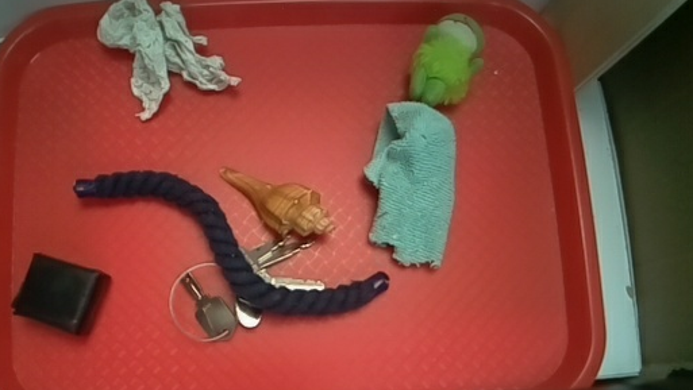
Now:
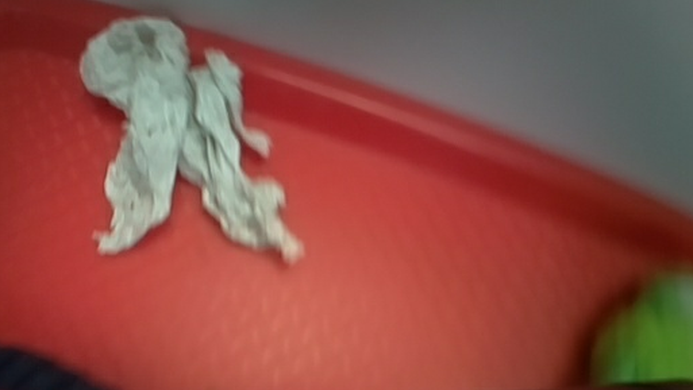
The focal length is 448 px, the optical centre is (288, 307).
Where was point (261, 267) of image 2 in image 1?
[223, 99]
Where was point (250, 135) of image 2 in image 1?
[195, 37]
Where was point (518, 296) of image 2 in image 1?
[363, 69]
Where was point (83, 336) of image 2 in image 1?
[149, 163]
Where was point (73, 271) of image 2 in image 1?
[133, 136]
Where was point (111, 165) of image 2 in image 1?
[131, 79]
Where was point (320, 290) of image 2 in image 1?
[258, 101]
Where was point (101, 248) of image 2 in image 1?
[143, 118]
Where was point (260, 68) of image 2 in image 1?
[189, 4]
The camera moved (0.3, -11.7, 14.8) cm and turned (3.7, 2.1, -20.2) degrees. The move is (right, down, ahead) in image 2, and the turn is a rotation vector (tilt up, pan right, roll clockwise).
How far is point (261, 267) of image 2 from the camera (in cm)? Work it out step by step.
Same point in image 1: (223, 99)
Lens distortion: small
Corrected for the turn = (223, 99) rotated by (-3.7, -2.1, 20.2) degrees = (278, 120)
Disparity in y = 120 - 267 = -147 px
Pixels from centre = 120 - 307 = -187 px
Depth = (focal length * move down - pixels from centre * move ahead) / disparity = (448 * (-11.7) - (-187) * 14.8) / (-147) = (-5241.6 - (-2767.6)) / (-147) = -2474 / (-147) = 16.8 cm
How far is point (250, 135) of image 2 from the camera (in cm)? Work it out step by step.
Same point in image 1: (195, 37)
Lens distortion: too large to triangulate
Depth by eye ~ 16.1 cm
